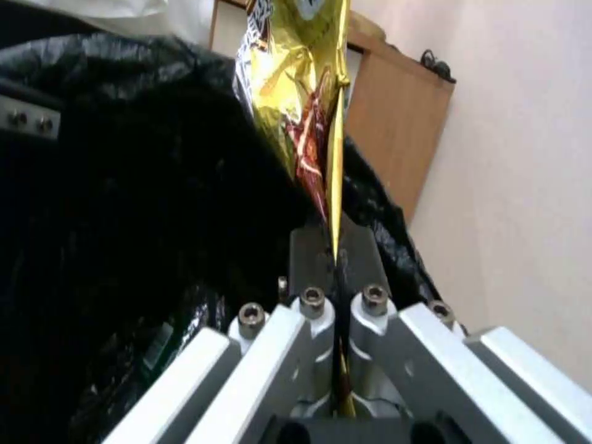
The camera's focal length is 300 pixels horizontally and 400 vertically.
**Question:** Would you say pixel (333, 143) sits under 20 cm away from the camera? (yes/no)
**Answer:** Yes.

